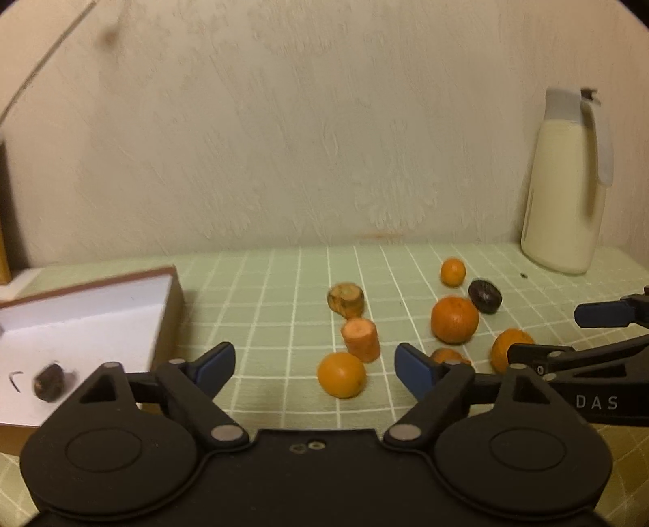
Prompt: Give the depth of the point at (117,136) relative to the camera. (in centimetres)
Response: 38.0 centimetres

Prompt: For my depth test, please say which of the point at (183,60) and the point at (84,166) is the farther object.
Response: the point at (84,166)

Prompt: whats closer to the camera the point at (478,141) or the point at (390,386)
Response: the point at (390,386)

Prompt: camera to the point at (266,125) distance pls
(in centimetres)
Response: 39.1 centimetres

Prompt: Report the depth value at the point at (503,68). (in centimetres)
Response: 33.2 centimetres

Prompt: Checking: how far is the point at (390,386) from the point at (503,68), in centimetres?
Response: 49.7 centimetres

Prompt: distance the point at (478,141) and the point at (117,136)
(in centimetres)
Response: 58.4 centimetres

